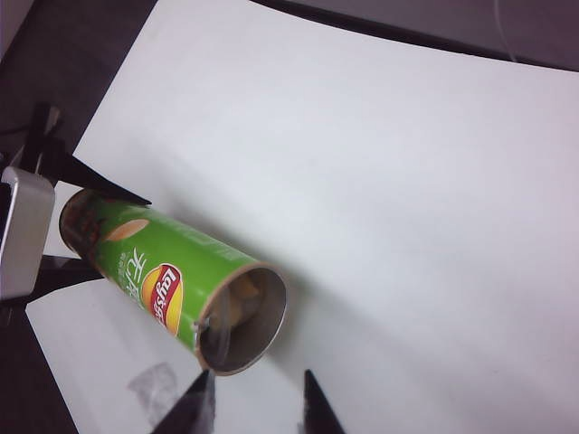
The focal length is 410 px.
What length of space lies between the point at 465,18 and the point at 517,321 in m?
0.817

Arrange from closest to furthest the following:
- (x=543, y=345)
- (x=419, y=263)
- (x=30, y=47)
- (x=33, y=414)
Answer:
(x=543, y=345) → (x=419, y=263) → (x=33, y=414) → (x=30, y=47)

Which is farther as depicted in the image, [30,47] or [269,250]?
[30,47]

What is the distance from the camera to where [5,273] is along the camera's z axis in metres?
0.221

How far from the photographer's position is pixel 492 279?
236 mm

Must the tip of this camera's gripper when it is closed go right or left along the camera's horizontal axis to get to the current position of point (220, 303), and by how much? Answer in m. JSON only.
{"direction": "left", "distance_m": 0.033}

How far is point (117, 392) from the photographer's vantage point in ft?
1.224

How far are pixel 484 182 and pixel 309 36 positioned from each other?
21.4 centimetres

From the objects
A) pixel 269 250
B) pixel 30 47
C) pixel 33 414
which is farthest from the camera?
pixel 30 47

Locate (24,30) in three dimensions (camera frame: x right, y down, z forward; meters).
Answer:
(-1.817, -1.250, 2.764)

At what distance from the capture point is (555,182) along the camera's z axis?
0.765 ft

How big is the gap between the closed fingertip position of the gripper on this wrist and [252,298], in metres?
0.173

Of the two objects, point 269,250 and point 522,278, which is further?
point 269,250

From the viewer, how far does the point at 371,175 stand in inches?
11.68

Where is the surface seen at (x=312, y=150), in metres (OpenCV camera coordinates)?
(0.014, -0.053, 0.333)

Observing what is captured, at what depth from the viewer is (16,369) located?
1.835 m

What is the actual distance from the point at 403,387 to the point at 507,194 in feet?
0.424

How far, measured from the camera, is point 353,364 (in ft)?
0.863

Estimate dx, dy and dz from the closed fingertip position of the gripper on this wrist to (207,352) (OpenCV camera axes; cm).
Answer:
(-3.8, 3.7, 12.7)

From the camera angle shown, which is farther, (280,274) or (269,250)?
(269,250)

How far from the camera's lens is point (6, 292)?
0.734 ft

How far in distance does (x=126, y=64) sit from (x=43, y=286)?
354 millimetres

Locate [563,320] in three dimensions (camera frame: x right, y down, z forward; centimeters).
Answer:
(13.8, 5.4, 21.3)

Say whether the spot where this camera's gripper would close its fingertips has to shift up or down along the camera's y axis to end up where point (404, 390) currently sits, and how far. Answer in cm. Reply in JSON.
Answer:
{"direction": "down", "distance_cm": 6.5}

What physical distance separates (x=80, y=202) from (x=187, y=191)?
0.326ft

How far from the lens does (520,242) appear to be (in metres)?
0.233

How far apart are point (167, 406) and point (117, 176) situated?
269 millimetres
